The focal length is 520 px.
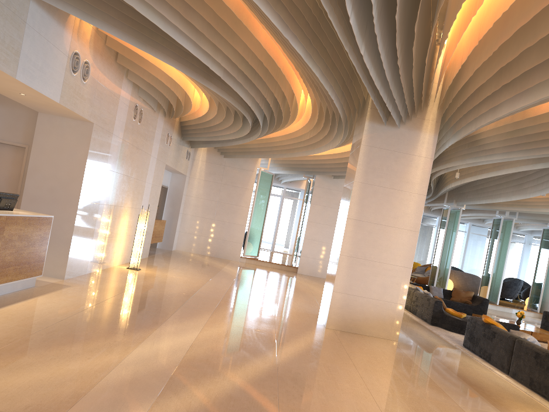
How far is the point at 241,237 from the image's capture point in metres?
18.5

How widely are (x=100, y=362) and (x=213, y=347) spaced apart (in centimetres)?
153

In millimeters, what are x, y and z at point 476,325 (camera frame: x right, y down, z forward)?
(3485, 2059, 8724)

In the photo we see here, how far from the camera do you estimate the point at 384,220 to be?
8.63 meters

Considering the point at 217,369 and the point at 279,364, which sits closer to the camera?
the point at 217,369

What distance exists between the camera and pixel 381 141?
868 centimetres

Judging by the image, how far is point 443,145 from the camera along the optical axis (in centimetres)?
978

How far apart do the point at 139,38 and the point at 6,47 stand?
174 cm

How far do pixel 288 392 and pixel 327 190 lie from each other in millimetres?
13716

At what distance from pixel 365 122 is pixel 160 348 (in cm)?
509

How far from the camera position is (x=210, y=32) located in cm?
667

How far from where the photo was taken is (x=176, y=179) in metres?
17.9

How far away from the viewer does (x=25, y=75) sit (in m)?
6.29

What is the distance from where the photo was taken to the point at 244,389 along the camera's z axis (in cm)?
471

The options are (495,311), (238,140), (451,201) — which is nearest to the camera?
(238,140)

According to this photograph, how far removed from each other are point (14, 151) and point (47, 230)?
2125mm

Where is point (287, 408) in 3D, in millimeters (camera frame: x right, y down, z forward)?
(110, 1748, 4398)

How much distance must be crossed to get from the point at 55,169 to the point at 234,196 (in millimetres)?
10090

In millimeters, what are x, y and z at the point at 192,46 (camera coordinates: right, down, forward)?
(-1046, -2045, 6831)

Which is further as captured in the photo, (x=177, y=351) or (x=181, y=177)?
(x=181, y=177)

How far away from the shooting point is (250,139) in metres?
13.3

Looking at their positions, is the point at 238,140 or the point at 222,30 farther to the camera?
the point at 238,140

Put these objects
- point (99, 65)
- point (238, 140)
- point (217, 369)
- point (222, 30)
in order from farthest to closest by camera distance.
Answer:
point (238, 140) → point (99, 65) → point (222, 30) → point (217, 369)
